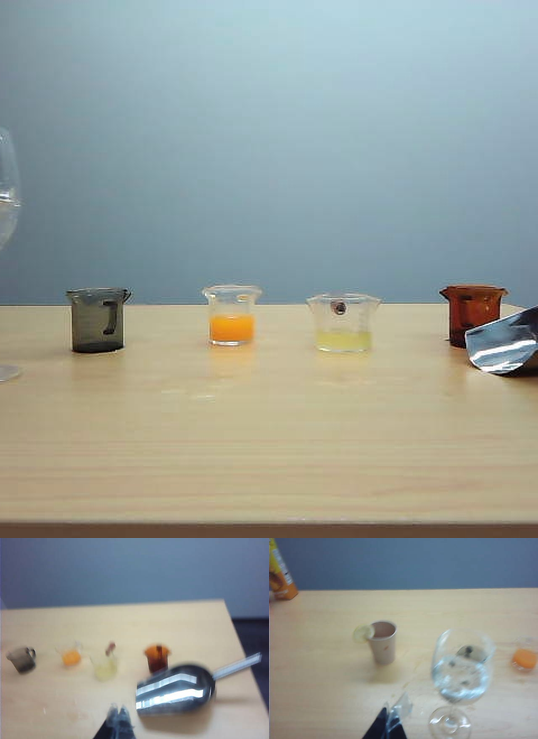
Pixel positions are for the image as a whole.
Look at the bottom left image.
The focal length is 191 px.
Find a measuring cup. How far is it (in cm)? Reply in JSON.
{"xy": [23, 659], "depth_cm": 56.5}
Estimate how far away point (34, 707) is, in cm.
45.9
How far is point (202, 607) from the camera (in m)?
0.786
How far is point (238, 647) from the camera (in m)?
0.545
